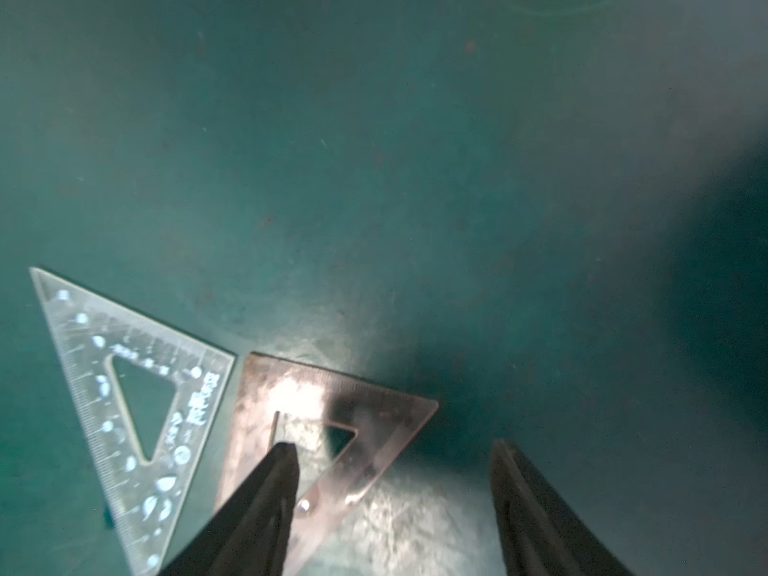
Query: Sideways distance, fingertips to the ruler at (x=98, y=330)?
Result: 11.6 centimetres to the left
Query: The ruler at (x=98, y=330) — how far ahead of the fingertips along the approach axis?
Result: 4.5 centimetres
